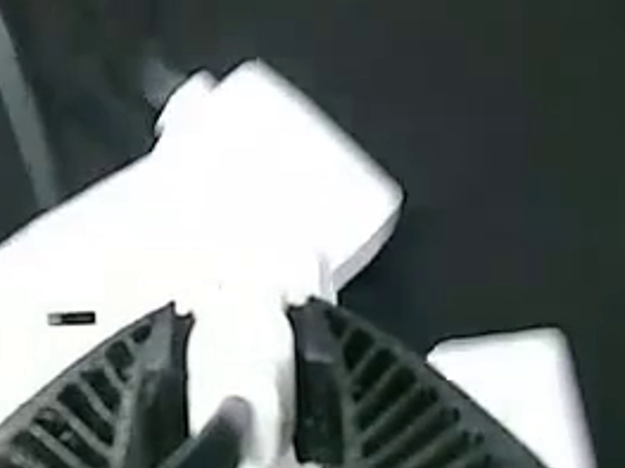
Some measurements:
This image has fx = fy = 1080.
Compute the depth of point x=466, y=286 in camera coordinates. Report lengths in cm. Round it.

25 cm.

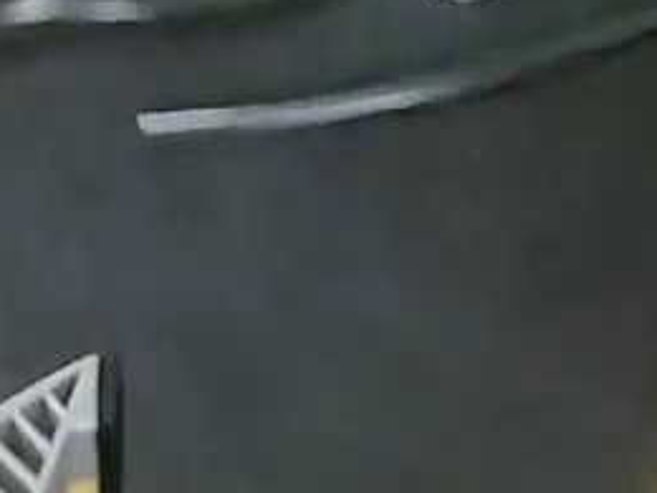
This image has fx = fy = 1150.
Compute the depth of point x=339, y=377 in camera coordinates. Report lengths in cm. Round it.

21 cm.

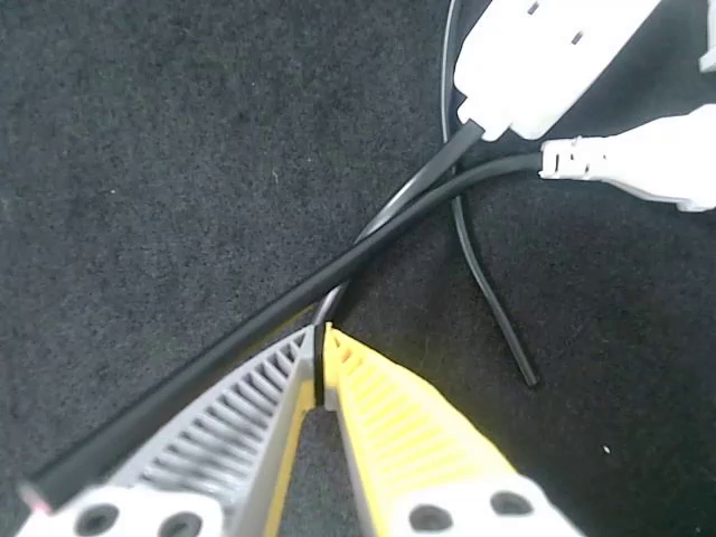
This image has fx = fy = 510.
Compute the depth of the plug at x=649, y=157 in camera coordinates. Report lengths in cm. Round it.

12 cm.

